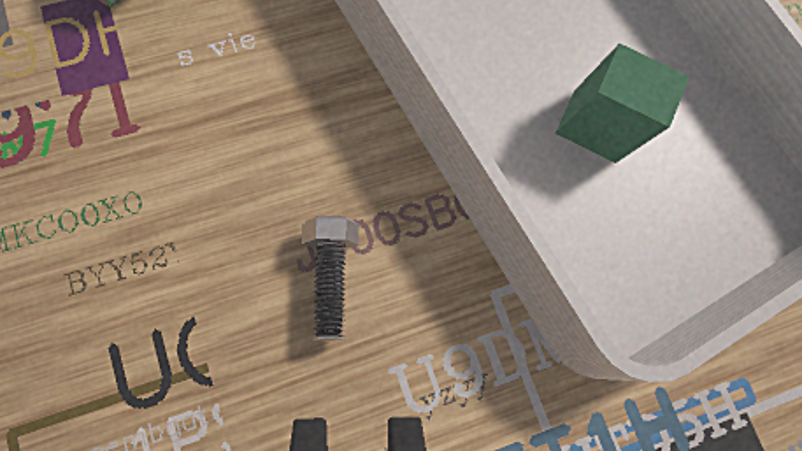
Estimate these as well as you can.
Which way to the tray seen at x=522, y=28 from the tool tip, left or right?
Options: left | right
Answer: right
Out of the block seen at x=622, y=104 and the bolt seen at x=330, y=269, which is closer to the end effector?
Options: the bolt | the block
Answer: the bolt
In gripper-forward terms, how far away is the tray seen at x=522, y=28 from the tips?
Options: 254 mm | 163 mm
Answer: 163 mm
